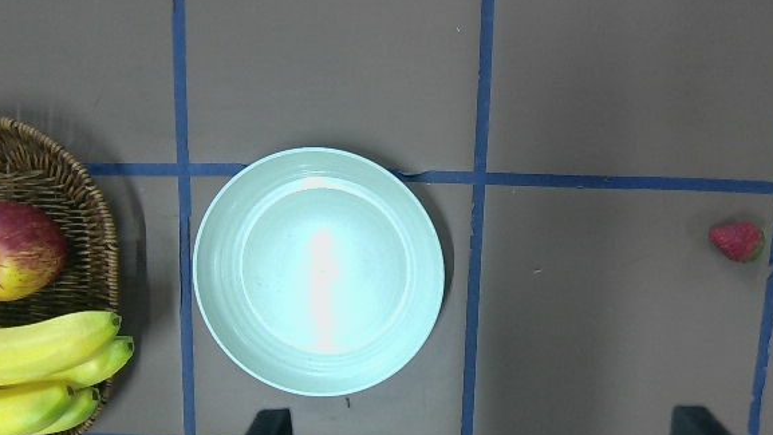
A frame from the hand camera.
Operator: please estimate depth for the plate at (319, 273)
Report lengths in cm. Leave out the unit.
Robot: 51.1
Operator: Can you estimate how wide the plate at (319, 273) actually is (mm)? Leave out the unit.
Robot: 200
